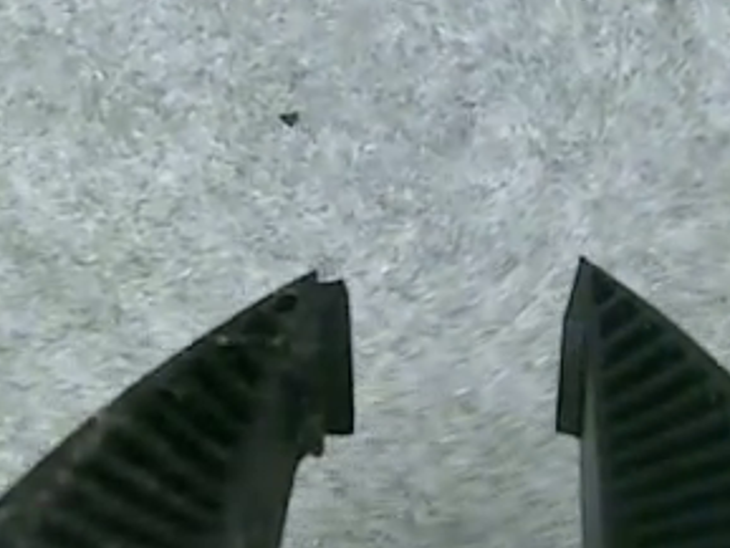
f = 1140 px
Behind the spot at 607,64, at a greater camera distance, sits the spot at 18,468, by 0.041 m.
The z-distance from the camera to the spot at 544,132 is 0.208 m.
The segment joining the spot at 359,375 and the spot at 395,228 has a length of 0.034 m.
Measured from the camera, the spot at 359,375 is 0.234 m away.
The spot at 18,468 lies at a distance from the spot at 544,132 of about 0.126 m.
